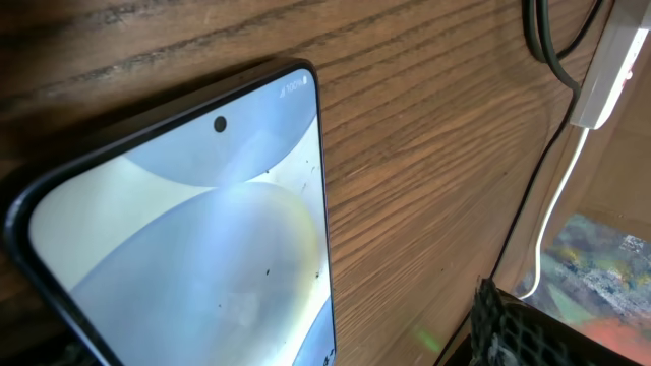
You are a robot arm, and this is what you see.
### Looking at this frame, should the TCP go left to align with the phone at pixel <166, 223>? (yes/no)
Yes

